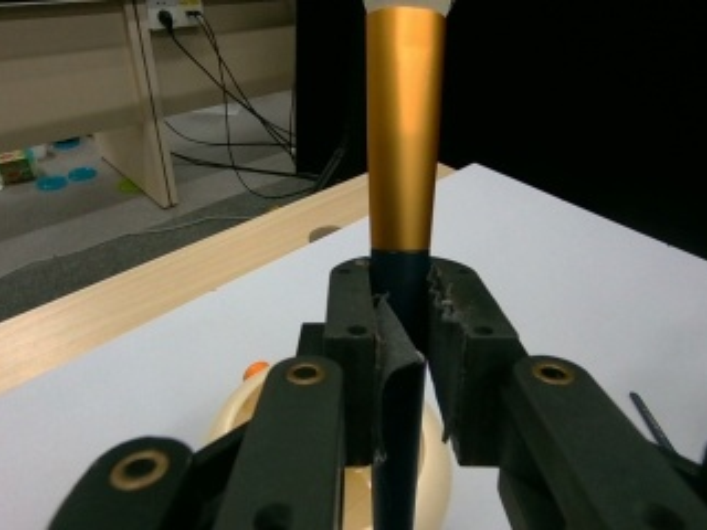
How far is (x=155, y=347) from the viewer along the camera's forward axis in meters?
0.35

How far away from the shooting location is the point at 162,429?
301 mm

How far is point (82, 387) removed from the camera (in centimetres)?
32.3

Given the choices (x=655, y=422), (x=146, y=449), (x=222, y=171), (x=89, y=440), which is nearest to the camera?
(x=146, y=449)

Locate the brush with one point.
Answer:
[405,144]

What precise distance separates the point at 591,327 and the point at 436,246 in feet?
0.52

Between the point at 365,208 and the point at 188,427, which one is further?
the point at 365,208

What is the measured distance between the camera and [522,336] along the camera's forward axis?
0.38 metres

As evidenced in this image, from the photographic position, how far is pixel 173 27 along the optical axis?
1.40 m

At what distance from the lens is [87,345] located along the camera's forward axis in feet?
1.24

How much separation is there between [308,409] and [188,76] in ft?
5.53

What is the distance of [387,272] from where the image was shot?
10.9cm

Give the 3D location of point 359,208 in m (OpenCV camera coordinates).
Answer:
(0.007, -0.066, 0.559)

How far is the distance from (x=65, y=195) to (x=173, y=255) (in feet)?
5.23

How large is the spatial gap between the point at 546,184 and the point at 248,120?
162.7cm

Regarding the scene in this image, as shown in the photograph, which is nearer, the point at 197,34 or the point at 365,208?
the point at 365,208

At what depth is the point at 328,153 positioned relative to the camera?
5.117 ft

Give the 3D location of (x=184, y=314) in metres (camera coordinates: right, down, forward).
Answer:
(-0.133, 0.039, 0.380)
